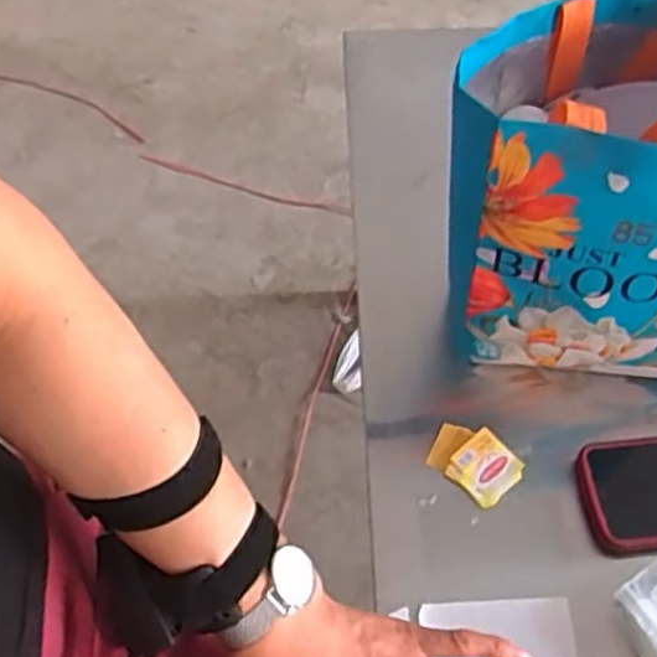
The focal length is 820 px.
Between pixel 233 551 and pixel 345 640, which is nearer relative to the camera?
pixel 233 551

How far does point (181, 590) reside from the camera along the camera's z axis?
40.3 cm

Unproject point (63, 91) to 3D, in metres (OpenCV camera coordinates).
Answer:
(-0.524, -0.470, 1.639)

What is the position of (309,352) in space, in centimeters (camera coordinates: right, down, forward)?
(-3.0, 3.8, 128.2)

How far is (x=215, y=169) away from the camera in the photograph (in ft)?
4.936

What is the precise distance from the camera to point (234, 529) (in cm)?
40.7

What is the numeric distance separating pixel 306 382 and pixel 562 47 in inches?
29.69

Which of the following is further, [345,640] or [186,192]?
[186,192]

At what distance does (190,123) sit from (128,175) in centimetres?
19.3

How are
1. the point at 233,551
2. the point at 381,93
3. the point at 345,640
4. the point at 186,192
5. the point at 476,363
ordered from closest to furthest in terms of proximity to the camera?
1. the point at 233,551
2. the point at 345,640
3. the point at 476,363
4. the point at 381,93
5. the point at 186,192

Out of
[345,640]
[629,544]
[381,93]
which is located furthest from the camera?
[381,93]

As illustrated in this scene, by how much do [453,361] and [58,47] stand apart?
134.6 cm

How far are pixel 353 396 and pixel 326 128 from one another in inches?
22.95

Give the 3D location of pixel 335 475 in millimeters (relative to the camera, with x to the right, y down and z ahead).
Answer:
(10, 212, 1176)

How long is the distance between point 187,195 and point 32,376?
3.781 feet

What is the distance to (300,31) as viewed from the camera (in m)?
1.767

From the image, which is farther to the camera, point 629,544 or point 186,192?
point 186,192

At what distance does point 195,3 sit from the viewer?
1.780m

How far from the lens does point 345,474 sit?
1.174 metres

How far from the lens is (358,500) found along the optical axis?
114.4 cm

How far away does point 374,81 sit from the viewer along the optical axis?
932mm

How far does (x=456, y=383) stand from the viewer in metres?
0.727

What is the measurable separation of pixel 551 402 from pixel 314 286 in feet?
2.285
